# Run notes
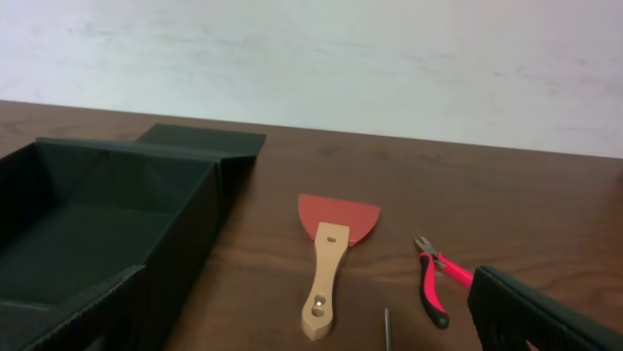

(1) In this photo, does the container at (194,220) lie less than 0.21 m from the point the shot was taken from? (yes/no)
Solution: no
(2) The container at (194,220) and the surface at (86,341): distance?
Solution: 0.22 m
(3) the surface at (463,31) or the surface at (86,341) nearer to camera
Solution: the surface at (86,341)
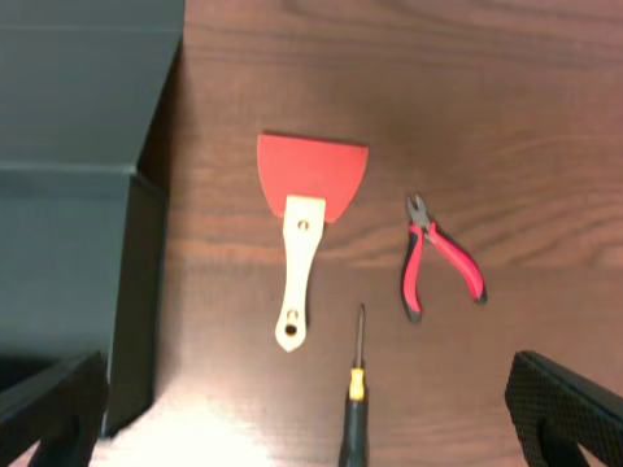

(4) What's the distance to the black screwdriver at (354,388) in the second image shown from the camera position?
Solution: 0.34 m
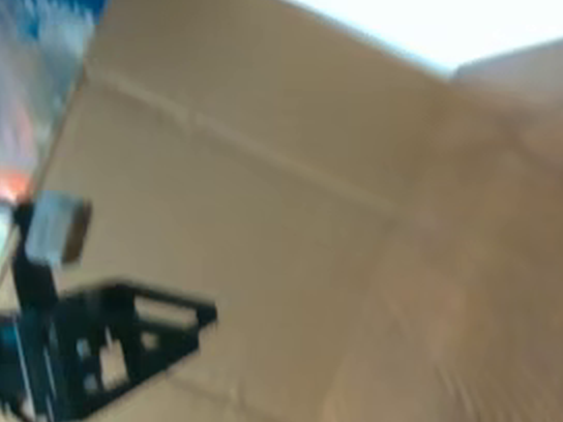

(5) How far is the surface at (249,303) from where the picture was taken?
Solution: 1.05 m
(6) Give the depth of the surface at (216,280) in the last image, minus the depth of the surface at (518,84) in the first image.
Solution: 0.49 m
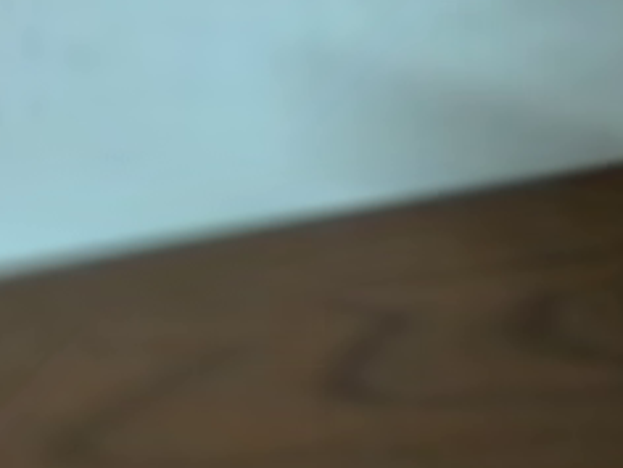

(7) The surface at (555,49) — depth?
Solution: 0.35 m
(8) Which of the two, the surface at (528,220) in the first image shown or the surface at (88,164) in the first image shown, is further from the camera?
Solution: the surface at (528,220) in the first image shown
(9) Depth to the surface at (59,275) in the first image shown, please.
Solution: 0.30 m
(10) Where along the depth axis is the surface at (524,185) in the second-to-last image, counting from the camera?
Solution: 0.63 m
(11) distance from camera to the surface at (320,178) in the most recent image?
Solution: 0.43 m
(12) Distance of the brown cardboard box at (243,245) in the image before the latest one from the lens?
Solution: 1.04 m
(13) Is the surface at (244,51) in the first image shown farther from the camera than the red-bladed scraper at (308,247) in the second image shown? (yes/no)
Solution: yes
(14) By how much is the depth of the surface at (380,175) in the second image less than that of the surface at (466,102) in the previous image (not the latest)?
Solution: 0.51 m
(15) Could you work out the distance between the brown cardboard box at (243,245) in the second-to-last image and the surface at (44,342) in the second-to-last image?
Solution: 0.68 m
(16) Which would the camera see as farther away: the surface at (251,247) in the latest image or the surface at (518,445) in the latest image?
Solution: the surface at (251,247) in the latest image
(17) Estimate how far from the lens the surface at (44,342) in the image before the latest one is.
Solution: 0.36 m
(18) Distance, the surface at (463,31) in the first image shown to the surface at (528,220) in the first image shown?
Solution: 0.30 m
